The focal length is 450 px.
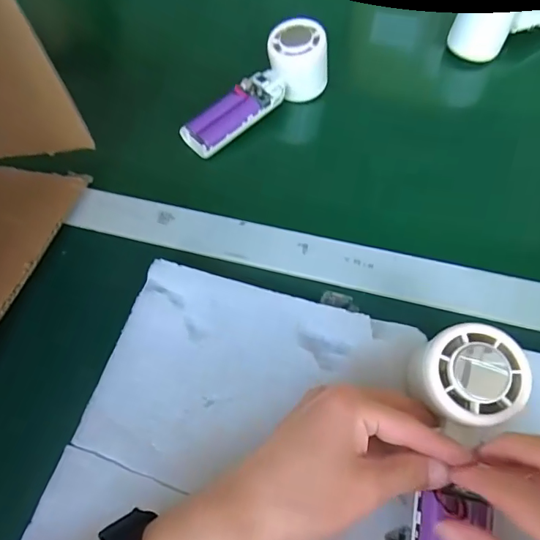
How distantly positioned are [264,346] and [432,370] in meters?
0.116

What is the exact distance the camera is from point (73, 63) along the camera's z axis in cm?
127.9

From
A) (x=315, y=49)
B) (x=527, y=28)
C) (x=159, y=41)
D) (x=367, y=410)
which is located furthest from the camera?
(x=159, y=41)

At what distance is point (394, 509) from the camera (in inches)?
10.54

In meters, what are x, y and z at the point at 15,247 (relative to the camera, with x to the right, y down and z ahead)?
(-0.203, -0.018, 0.359)

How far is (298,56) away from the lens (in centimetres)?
42.8

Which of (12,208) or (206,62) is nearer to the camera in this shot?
(12,208)

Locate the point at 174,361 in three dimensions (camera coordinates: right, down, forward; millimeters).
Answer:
(-67, 64, 314)

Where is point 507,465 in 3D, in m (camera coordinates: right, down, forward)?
(0.119, 0.098, 0.226)

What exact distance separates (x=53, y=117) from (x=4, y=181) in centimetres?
7.1

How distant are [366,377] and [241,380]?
0.280ft

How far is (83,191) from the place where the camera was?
0.393m

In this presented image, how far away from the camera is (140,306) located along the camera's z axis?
1.087 feet

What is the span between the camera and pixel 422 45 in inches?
25.95

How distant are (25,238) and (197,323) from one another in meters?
0.164

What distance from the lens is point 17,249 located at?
1.175 ft

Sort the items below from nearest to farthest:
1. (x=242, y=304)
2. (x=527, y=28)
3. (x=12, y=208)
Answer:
(x=242, y=304) < (x=12, y=208) < (x=527, y=28)

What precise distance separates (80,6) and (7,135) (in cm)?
97.9

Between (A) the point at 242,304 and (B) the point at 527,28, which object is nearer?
(A) the point at 242,304

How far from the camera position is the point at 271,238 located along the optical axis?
0.382m

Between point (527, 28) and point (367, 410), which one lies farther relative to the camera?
point (527, 28)

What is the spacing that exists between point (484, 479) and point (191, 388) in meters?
0.180

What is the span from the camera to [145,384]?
12.09 inches
